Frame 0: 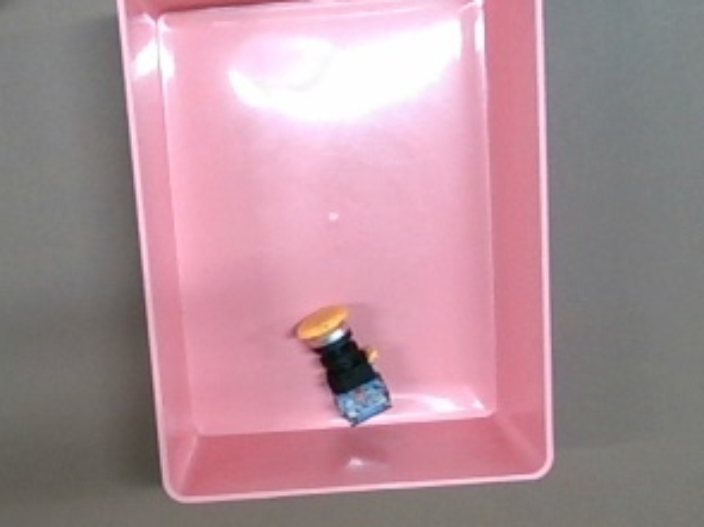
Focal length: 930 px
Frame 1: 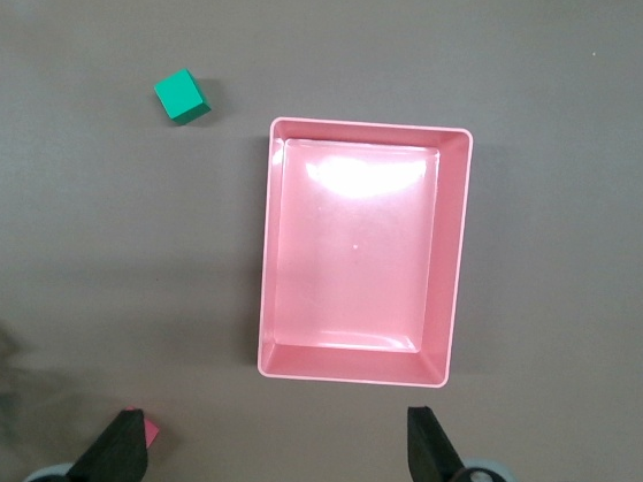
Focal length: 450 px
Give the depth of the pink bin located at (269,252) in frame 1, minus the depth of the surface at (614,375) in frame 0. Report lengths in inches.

-4.1 inches

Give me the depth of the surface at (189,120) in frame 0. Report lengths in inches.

Roughly 24.8 inches

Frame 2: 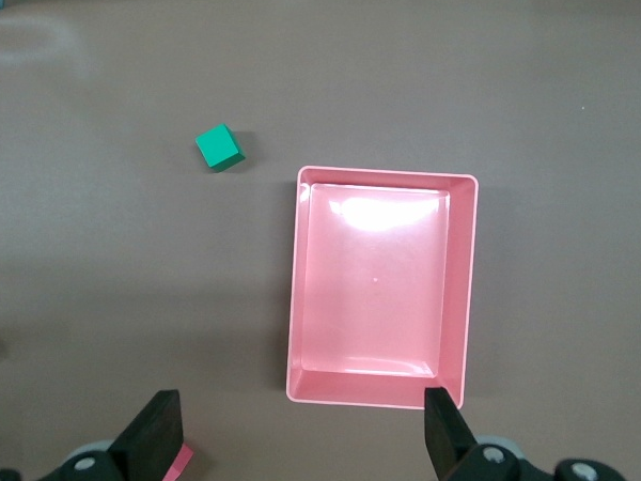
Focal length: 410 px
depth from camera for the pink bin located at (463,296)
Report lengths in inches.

Roughly 22.5 inches

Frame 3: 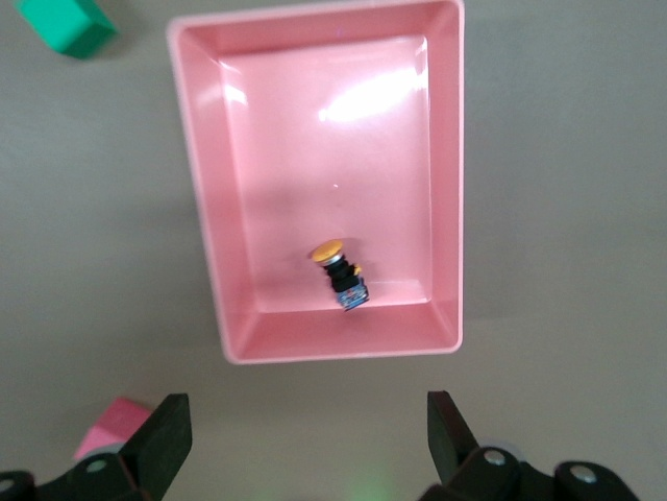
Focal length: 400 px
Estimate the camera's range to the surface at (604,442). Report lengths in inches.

Roughly 21.5 inches

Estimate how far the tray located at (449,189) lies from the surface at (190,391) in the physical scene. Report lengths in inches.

Roughly 16.9 inches

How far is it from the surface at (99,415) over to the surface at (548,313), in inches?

Roughly 24.5 inches

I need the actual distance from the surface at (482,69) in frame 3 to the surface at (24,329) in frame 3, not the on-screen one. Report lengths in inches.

Roughly 25.5 inches

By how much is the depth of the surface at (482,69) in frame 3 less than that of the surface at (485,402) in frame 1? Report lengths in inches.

9.8 inches

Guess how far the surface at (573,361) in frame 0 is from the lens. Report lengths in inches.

Roughly 26.5 inches

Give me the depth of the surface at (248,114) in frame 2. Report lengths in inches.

Roughly 25.7 inches

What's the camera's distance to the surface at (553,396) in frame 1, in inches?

Roughly 26.2 inches

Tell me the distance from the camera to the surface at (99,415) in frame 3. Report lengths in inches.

Roughly 22.3 inches

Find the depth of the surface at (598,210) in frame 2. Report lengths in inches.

Roughly 24.7 inches

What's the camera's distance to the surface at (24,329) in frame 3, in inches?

Roughly 20.9 inches

